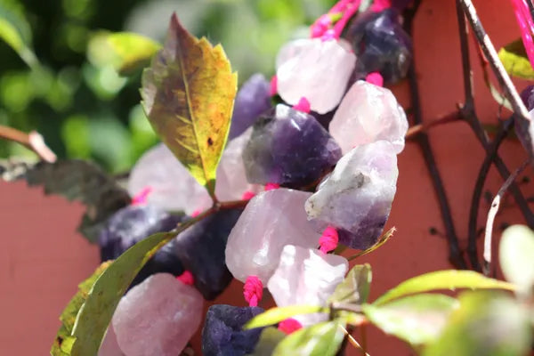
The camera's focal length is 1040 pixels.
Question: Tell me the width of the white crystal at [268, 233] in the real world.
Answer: 1.7 cm

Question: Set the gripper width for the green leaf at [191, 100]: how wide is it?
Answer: 2.0 cm

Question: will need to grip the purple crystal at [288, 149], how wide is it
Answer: 1.9 cm

